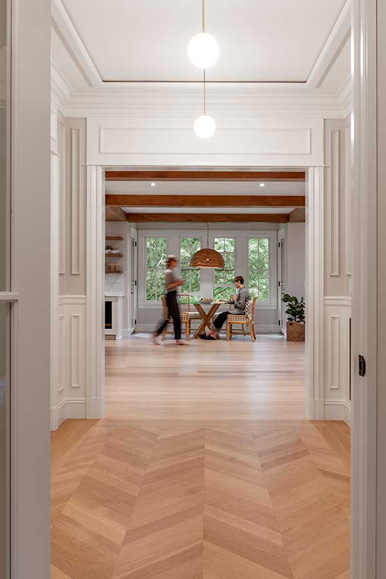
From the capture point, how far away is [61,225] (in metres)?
4.24

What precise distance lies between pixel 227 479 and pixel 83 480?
0.87 meters

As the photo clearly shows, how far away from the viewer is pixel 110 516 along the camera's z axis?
253cm

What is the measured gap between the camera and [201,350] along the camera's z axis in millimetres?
8546

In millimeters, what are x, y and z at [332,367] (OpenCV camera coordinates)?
(1244, 694, 4349)

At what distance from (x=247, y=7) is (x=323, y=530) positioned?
300cm

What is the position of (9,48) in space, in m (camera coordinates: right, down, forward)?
(-0.46, -0.61, 1.24)

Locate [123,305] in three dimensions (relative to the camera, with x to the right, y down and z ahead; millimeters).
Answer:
(-1522, 358, 10732)

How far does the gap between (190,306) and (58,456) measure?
781 cm

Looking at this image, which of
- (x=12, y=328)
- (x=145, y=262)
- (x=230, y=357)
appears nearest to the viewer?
(x=12, y=328)

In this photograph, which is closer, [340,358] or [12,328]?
[12,328]

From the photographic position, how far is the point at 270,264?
12.0 meters

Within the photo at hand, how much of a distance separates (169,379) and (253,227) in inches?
269

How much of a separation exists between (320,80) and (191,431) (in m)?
3.06

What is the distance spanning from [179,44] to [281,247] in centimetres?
854

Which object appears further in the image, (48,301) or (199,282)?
(199,282)

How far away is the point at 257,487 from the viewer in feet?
9.41

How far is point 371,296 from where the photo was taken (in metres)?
1.42

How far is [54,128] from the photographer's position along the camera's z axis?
3.97 m

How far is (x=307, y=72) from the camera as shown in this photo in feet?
12.9

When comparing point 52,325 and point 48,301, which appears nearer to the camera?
point 48,301

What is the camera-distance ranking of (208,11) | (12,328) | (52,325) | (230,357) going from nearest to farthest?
(12,328)
(208,11)
(52,325)
(230,357)

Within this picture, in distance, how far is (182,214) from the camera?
37.3 ft
